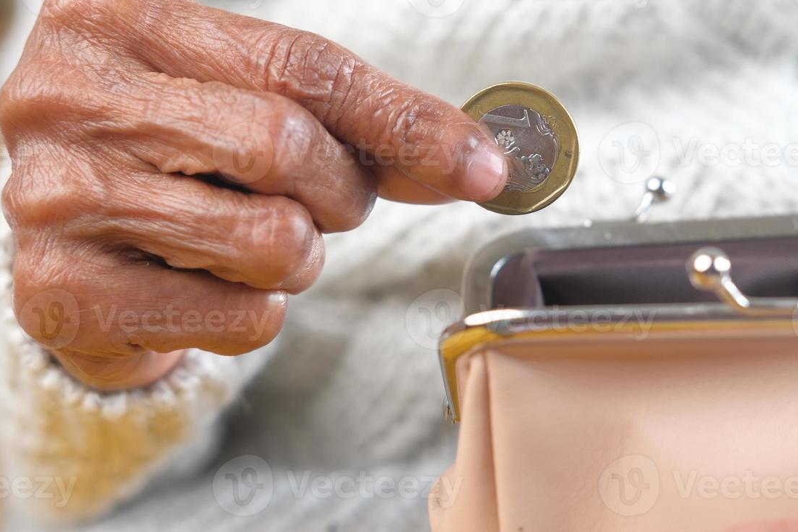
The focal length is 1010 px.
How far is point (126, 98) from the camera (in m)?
0.17
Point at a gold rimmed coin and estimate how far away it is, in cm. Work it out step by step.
Pixel: (528, 143)
Edges: (509, 81), (546, 206)
Size in pixels = √((546 - 509)² + (206 - 81)²) = 130 px
True size ≈ 2.4 cm
Depth = focal length · true size / size in pixels = 1010 · 2.4 / 130 = 18.6 cm
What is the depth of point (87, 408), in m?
0.22
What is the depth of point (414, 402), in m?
0.25
